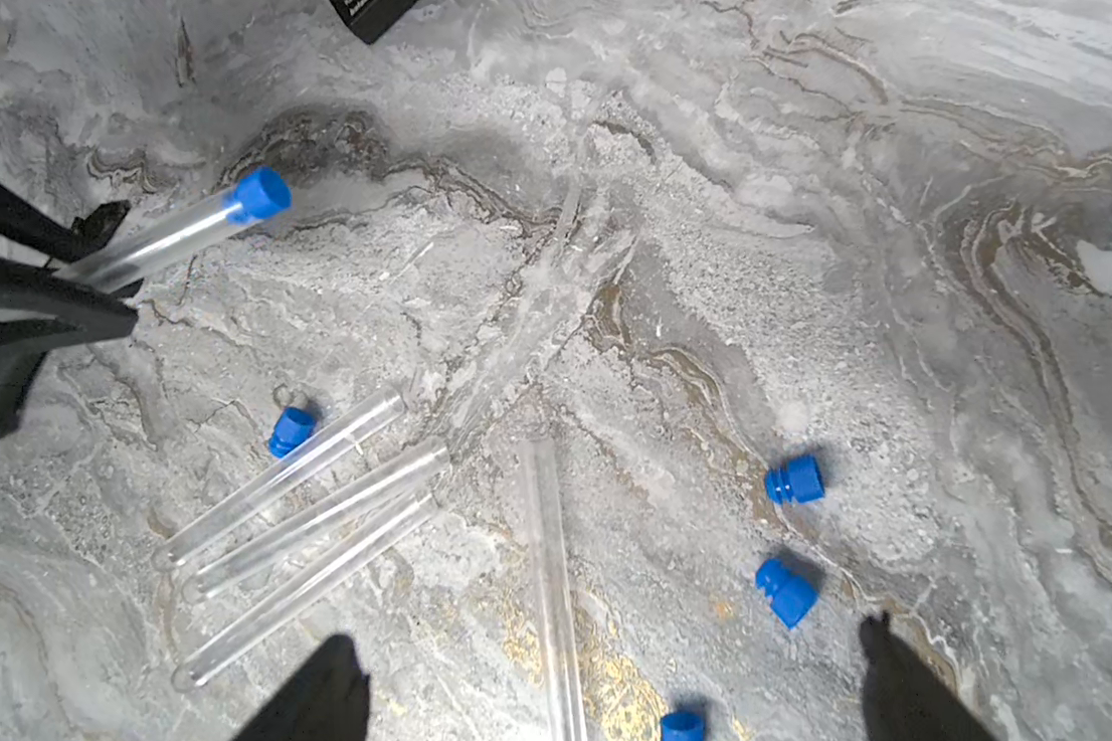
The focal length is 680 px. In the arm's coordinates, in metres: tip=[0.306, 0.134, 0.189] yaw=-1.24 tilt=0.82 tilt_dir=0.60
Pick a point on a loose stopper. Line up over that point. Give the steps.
Loose stopper: at (785, 591)
Spot straight below the gripper: (751, 588)
Offset right in the image: about 0.014 m
Offset up in the image: about 0.000 m
Image right, in the arm's axes = (cos(yaw), sin(yaw)) = (cos(-1.24), sin(-1.24)) = (0.325, -0.946)
Image up, in the arm's axes = (-sin(yaw), cos(yaw)) = (0.946, 0.325)
Move = offset right * image right + offset up * image up = 0.014 * (0.325, -0.946) + 0.000 * (0.946, 0.325) = (0.005, -0.013) m
Goal = tip + move = (0.306, 0.134) + (0.005, -0.013) = (0.311, 0.121) m
Length of the move = sqrt(0.005^2 + (-0.013)^2) = 0.014 m
Lined up before the move (within 0.02 m)? 0.014 < 0.02, so yes
